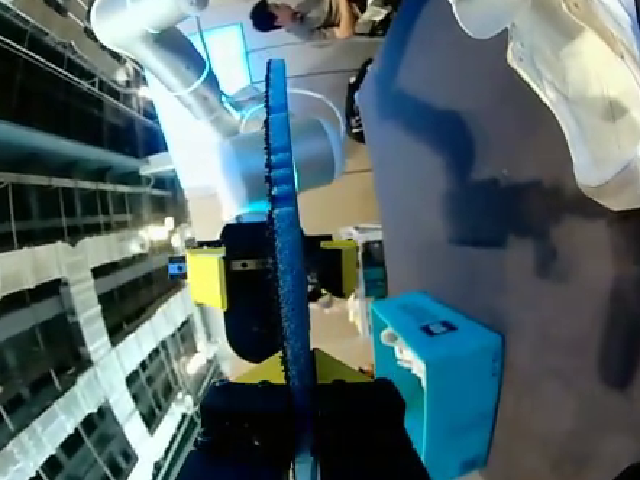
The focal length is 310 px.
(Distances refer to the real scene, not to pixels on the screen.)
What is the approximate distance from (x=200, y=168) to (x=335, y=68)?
1224 mm

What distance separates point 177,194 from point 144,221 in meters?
1.206

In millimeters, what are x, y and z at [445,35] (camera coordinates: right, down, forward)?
(210, -331, 388)

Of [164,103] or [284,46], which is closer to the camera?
[164,103]

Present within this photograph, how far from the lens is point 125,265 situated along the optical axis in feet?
17.876

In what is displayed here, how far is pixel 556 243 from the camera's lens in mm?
274

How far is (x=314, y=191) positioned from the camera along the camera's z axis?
7.759 feet

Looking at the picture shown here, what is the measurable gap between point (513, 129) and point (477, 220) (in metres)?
0.172

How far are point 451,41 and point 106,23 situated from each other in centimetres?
53.4

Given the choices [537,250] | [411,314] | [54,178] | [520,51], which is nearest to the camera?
[520,51]

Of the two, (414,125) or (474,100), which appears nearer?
(474,100)

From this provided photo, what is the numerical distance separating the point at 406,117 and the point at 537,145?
16.29 inches

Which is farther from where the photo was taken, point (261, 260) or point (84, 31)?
point (84, 31)

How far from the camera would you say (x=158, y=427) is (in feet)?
16.502

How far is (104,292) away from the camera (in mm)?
4728

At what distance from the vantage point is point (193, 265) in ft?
0.640

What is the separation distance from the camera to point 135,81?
5.482 m

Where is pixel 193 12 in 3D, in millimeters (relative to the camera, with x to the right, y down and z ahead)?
(-181, -334, 328)

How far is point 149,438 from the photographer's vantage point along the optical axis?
4.518 metres

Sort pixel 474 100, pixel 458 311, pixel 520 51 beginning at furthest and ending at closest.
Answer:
pixel 458 311, pixel 474 100, pixel 520 51

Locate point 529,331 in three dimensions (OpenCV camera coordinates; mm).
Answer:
(286, 126, 333)

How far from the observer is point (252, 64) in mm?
1822

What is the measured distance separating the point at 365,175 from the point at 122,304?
5.482 meters
